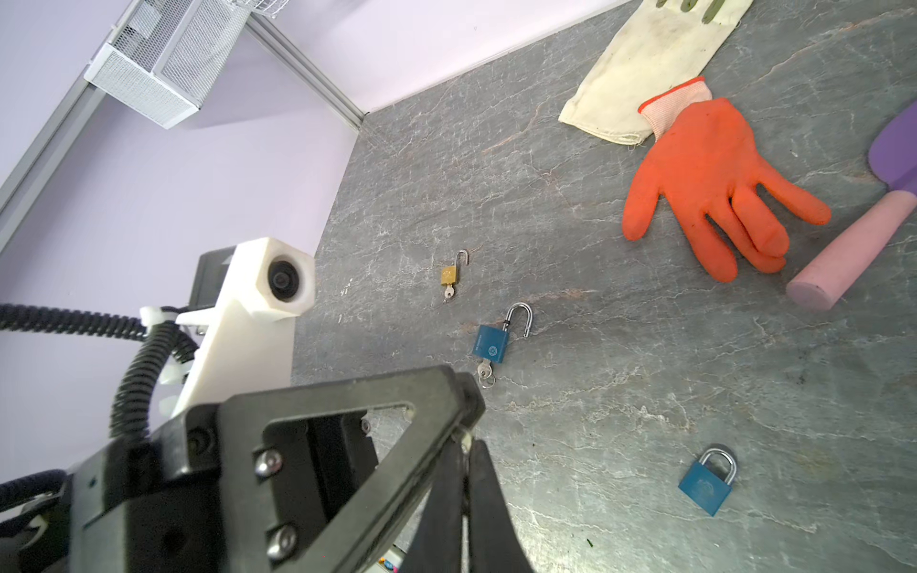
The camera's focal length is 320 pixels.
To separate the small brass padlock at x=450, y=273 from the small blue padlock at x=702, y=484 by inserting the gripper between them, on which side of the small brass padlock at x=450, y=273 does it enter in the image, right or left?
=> right
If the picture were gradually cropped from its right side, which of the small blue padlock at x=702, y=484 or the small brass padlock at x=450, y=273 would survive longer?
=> the small brass padlock
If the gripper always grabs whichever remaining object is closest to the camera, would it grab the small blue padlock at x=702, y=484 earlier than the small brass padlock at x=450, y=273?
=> yes
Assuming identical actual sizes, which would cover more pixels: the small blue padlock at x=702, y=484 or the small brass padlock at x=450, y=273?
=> the small blue padlock
